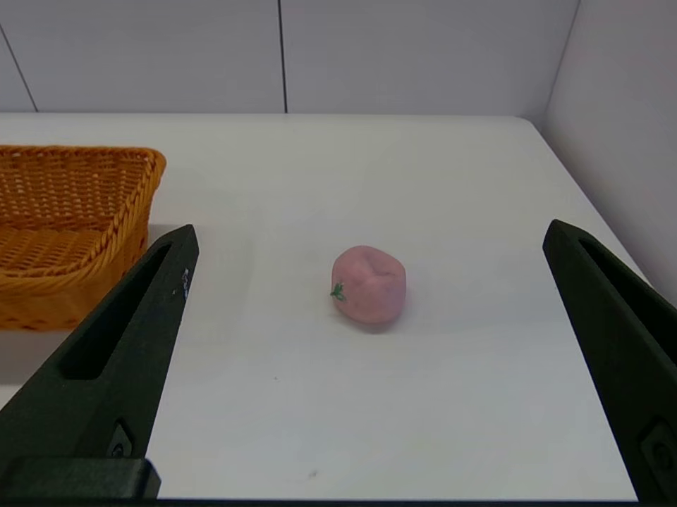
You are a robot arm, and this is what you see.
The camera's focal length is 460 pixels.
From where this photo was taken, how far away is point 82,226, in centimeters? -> Close to 42.8 centimeters.
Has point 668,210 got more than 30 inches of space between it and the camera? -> No.
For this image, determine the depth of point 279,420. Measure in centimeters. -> Depth: 27.4 centimeters.
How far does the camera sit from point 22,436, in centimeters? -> 6.4 centimeters from the camera.
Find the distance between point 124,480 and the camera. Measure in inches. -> Somewhere near 2.3 inches.
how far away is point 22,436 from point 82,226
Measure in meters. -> I'd say 0.419 meters.
